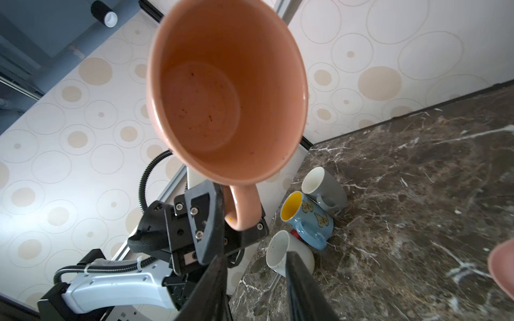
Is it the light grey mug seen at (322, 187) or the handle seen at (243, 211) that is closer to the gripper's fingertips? The handle
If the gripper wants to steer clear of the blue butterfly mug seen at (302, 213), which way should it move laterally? Left
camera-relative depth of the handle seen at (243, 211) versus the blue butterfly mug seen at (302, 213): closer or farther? Closer
